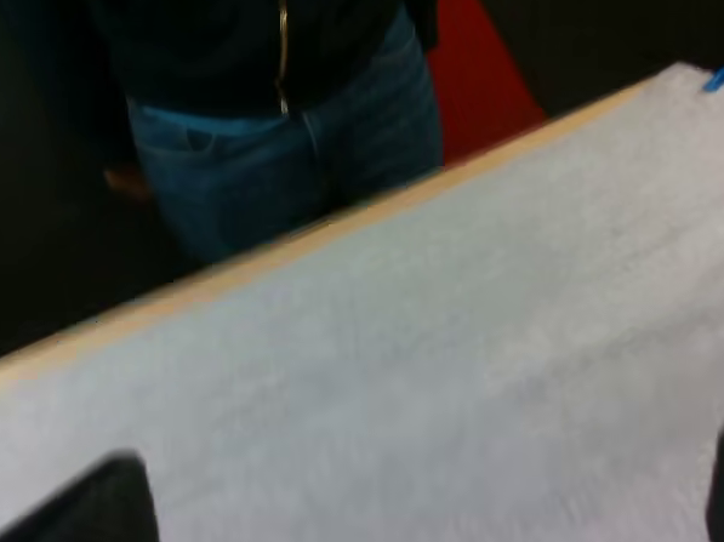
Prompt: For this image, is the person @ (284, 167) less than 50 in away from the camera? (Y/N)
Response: Y

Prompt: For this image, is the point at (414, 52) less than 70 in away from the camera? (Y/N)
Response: Y

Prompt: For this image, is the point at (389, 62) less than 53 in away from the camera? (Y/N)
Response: Y

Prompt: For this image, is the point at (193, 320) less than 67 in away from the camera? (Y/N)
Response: Y

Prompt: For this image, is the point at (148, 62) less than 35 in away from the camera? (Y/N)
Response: Y

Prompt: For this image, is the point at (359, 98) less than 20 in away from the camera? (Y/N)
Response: N

